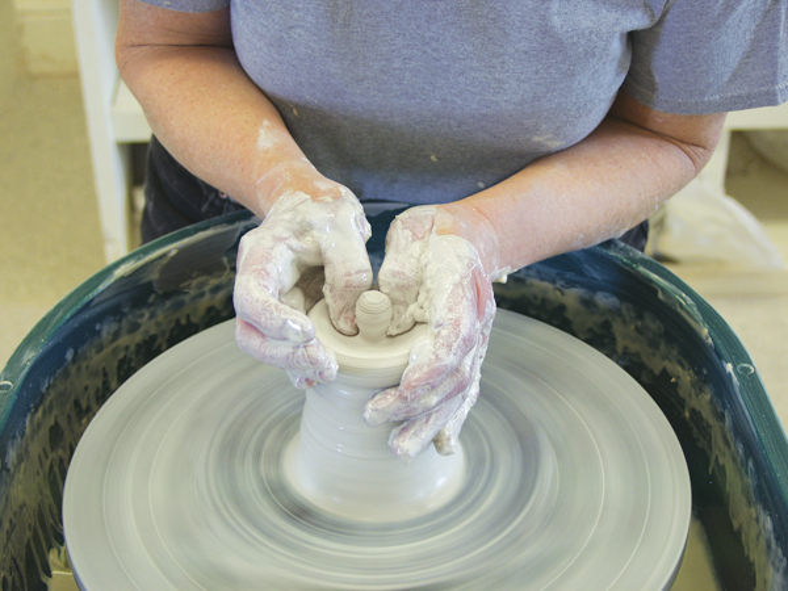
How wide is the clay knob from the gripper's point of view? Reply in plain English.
It's about 0.9 inches across.
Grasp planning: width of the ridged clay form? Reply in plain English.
Best guess: 4.4 inches.
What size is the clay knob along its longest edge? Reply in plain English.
About 1.3 inches, I think.
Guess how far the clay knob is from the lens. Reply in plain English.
The depth is 31.3 inches.
